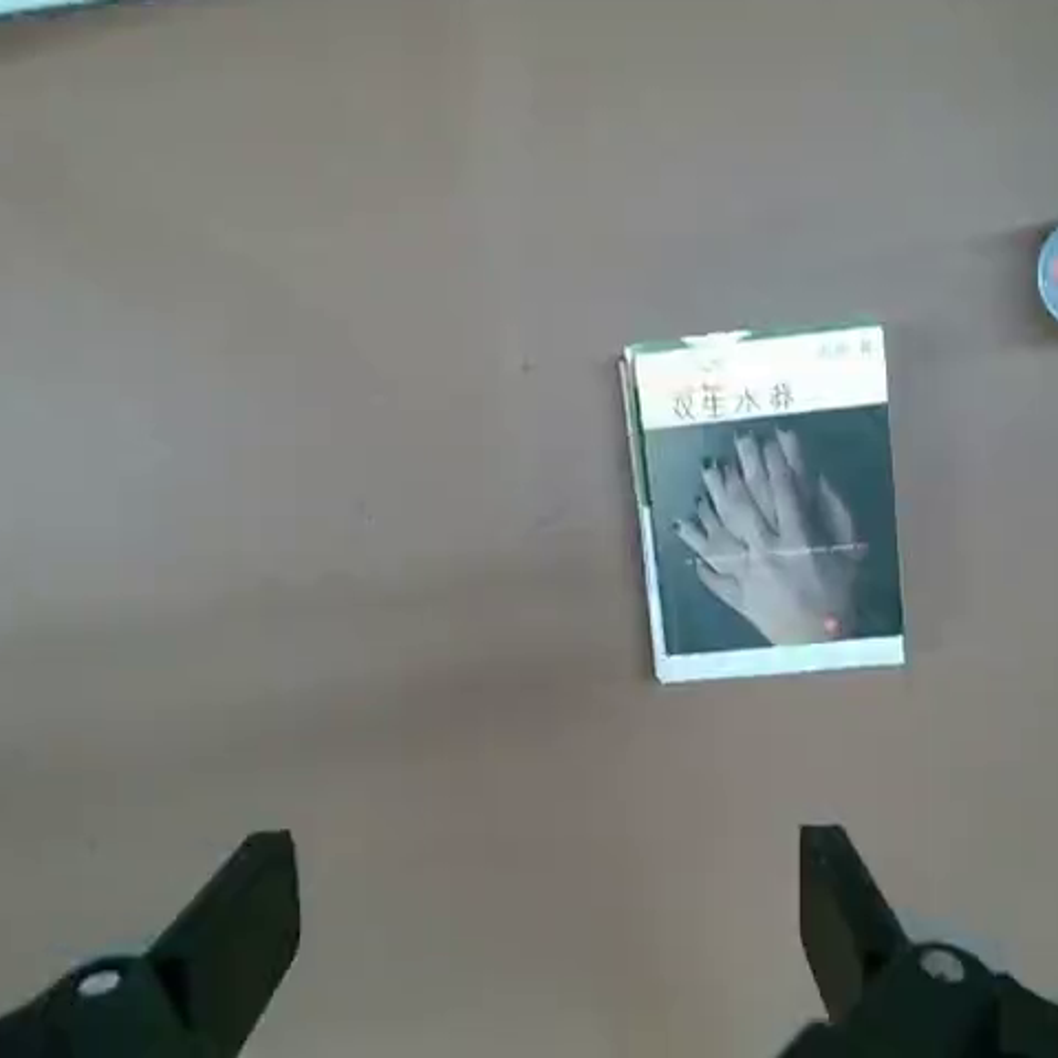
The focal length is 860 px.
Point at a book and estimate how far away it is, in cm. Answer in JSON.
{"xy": [759, 430], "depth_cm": 57.7}
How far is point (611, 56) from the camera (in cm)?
60.8
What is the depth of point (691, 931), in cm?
66.9
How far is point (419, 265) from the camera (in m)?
0.63
